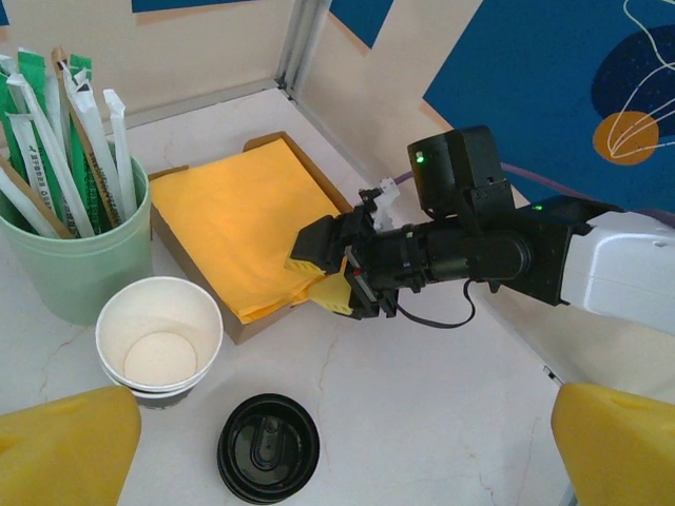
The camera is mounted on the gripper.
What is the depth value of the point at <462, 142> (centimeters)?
31.9
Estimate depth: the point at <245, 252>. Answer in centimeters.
46.9
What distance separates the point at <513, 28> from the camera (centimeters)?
48.1
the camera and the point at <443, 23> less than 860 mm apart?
yes
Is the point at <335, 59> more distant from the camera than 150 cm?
no
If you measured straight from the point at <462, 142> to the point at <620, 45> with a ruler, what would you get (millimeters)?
253
